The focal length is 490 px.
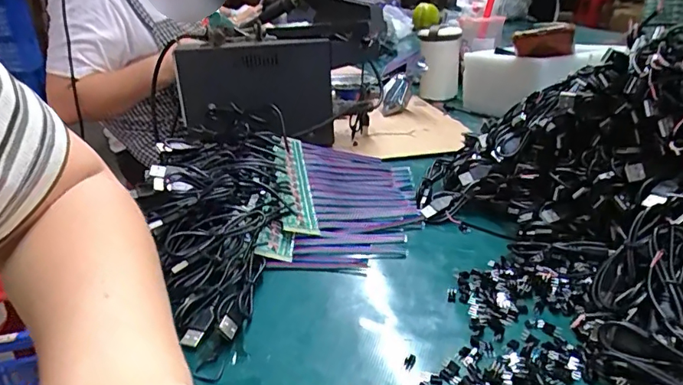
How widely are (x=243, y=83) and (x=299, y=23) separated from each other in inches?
4.19

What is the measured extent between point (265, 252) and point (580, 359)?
23.9cm

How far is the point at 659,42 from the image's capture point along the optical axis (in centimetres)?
38.4

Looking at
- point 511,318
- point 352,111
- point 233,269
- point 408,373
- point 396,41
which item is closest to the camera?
point 408,373

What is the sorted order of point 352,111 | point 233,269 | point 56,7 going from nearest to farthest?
point 233,269
point 352,111
point 56,7

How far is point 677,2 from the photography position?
0.912 m

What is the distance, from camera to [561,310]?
13.32 inches

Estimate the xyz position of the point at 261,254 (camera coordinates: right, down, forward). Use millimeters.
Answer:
(-66, 51, 403)

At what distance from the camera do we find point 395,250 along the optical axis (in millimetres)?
422

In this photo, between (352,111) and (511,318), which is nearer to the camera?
(511,318)

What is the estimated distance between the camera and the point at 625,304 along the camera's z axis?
0.313 metres

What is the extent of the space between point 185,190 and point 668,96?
1.256 ft

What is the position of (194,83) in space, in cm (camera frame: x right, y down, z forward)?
(-17.1, -12.6, 56.9)

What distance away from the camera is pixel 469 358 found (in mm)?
300

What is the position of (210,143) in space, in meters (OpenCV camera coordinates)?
(-0.132, -0.050, 0.498)

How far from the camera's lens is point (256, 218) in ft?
1.330

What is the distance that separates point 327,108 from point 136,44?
0.549 metres

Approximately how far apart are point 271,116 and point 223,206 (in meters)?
0.142

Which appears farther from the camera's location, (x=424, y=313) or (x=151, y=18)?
(x=151, y=18)

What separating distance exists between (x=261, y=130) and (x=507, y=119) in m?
0.258

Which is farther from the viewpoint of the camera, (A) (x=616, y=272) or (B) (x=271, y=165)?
(B) (x=271, y=165)

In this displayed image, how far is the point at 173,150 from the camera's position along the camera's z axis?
475 mm

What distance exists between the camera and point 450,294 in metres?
0.362
